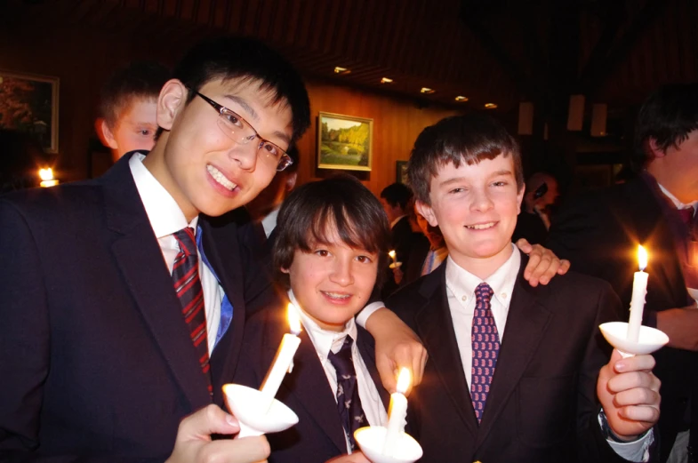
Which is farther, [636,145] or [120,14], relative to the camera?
[120,14]

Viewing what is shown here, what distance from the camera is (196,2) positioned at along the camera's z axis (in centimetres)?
495

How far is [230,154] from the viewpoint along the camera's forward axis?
4.91ft

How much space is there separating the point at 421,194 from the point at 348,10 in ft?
16.1

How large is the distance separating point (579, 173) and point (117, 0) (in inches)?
459

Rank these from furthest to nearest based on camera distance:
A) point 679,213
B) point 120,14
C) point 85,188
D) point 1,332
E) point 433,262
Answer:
point 120,14 → point 433,262 → point 679,213 → point 85,188 → point 1,332

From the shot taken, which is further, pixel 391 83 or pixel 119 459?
pixel 391 83

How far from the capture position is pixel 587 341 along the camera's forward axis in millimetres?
1741

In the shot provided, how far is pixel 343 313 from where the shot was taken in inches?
72.7

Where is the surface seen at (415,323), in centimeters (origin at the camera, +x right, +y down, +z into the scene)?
(27, 38, 196)

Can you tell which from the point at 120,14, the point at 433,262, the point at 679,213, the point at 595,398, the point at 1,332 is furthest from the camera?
the point at 120,14

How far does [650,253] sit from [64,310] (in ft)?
8.52

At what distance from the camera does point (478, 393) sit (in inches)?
68.6

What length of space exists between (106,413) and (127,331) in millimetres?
196

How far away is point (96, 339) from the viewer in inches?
46.3

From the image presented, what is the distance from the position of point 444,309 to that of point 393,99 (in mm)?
7507

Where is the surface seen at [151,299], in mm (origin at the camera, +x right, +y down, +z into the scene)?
(-521, 181, 1273)

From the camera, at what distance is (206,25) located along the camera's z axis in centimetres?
512

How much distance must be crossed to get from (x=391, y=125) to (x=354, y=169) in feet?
4.18

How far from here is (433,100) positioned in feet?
30.7

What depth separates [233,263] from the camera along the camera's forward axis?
1691mm

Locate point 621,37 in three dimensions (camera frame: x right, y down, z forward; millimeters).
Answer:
(4187, -2973, 7402)

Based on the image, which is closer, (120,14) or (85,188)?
(85,188)
